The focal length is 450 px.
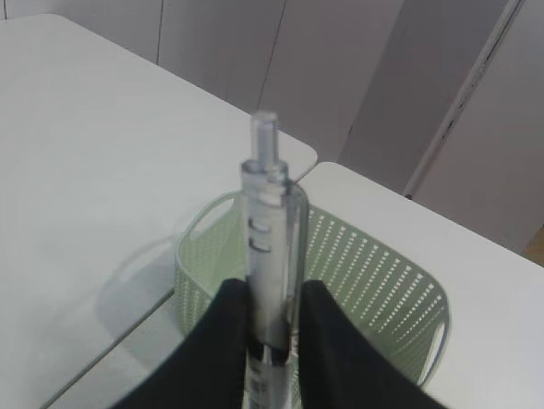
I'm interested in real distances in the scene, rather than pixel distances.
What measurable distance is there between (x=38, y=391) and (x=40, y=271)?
0.390ft

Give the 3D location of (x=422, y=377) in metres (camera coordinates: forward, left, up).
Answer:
(0.333, -0.108, -0.123)

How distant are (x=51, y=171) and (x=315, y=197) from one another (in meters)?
0.329

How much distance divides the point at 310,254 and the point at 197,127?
314mm

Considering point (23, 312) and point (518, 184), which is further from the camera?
point (518, 184)

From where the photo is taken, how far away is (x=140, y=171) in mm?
569

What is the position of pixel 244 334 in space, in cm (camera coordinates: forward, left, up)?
(10.3, 0.6, -2.9)

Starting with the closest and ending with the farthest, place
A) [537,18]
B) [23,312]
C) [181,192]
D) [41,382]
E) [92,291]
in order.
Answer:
[41,382], [23,312], [92,291], [181,192], [537,18]

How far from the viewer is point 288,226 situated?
4.03 inches

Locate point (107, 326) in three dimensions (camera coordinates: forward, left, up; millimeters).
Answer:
(394, 142, -105)

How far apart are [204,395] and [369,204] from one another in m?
0.582

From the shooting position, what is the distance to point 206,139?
0.663 meters

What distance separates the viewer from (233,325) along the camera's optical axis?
0.308 ft

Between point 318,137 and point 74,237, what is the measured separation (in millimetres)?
1439

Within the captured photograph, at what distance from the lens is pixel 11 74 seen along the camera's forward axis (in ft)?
2.213

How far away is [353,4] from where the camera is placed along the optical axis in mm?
1499

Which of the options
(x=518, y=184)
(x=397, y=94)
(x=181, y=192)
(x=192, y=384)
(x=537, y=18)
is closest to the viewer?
(x=192, y=384)

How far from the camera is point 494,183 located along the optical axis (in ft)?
4.664

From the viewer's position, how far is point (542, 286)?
1.908ft

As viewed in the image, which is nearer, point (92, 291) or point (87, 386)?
point (87, 386)

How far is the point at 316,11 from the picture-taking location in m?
1.566

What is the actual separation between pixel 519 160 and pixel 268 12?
0.949 meters

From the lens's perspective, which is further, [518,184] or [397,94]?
[397,94]
